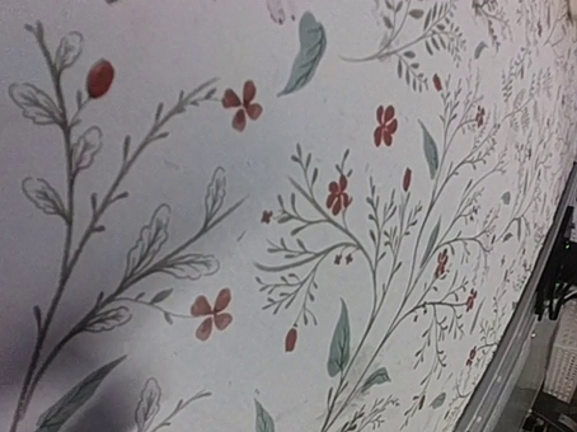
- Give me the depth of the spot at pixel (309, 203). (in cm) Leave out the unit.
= 13.2
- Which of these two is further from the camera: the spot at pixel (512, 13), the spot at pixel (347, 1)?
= spot at pixel (512, 13)
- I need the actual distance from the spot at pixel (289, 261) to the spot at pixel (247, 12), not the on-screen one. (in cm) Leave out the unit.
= 7.2
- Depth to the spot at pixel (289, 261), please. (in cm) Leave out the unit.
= 13.0
